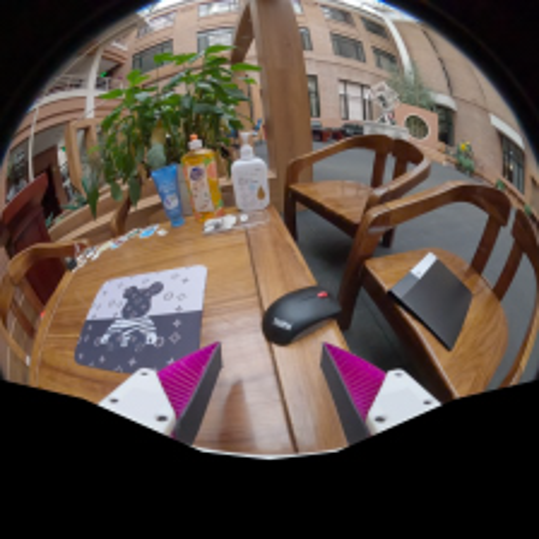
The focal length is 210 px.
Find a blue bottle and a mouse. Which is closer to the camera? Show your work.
Blue bottle: at (164, 179), depth ≈ 43.2 cm
Mouse: at (297, 314), depth ≈ 23.3 cm
Depths: 23.3 < 43.2
Answer: mouse
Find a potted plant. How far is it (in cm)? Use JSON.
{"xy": [150, 121], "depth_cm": 58.0}
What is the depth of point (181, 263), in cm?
37.8
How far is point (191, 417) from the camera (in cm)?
8.1
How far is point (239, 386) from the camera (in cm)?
19.9
